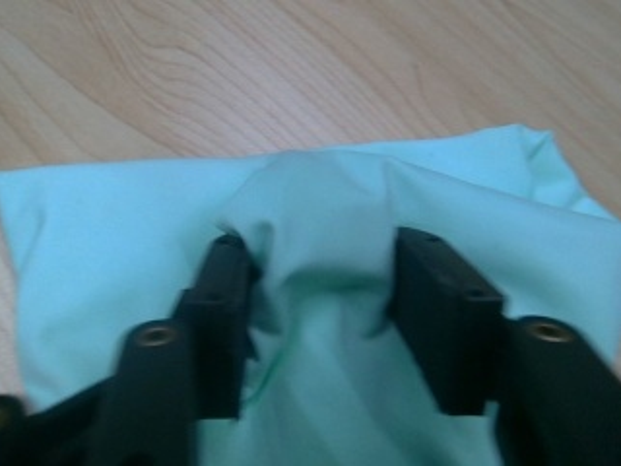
the mint cloth seen at <330, 253> z distance from camera: 91 mm.
depth of the spot at pixel <142, 430>: 47 mm.
the spot at pixel <332, 290> z-depth: 95 mm.
